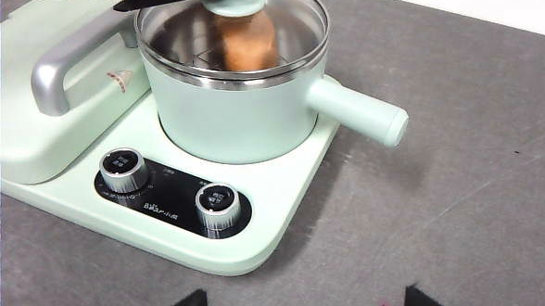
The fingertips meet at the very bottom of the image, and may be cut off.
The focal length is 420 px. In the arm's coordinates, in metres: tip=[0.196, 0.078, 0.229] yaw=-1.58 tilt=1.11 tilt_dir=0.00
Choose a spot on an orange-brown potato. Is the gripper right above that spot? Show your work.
Orange-brown potato: at (248, 42)
Where the gripper would land: below the image
Error right in the image ≈ -0.047 m
Error up in the image ≈ 0.263 m
Image right, in the arm's axes = (cos(yaw), sin(yaw)) = (cos(-1.58), sin(-1.58)) = (-0.009, -1.000)
Image up, in the arm's axes = (-sin(yaw), cos(yaw)) = (1.000, -0.009)
Move = error right × image right + error up × image up = -0.047 × (-0.009, -1.000) + 0.263 × (1.000, -0.009) = (0.263, 0.045) m
New position = tip + move = (0.196, 0.078) + (0.263, 0.045) = (0.459, 0.123) m
Distance to move = √(0.263² + 0.045²) = 0.267 m
Lined up (within 0.02 m)? 0.267 ≥ 0.02, so no
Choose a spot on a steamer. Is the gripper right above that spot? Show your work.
Steamer: at (235, 100)
Where the gripper would land: below the image
Error right in the image ≈ -0.053 m
Error up in the image ≈ 0.203 m
Image right, in the arm's axes = (cos(yaw), sin(yaw)) = (cos(-1.58), sin(-1.58)) = (-0.009, -1.000)
Image up, in the arm's axes = (-sin(yaw), cos(yaw)) = (1.000, -0.009)
Move = error right × image right + error up × image up = -0.053 × (-0.009, -1.000) + 0.203 × (1.000, -0.009) = (0.203, 0.051) m
New position = tip + move = (0.196, 0.078) + (0.203, 0.051) = (0.399, 0.129) m
Distance to move = √(0.203² + 0.051²) = 0.209 m
Lined up (within 0.02 m)? 0.209 ≥ 0.02, so no
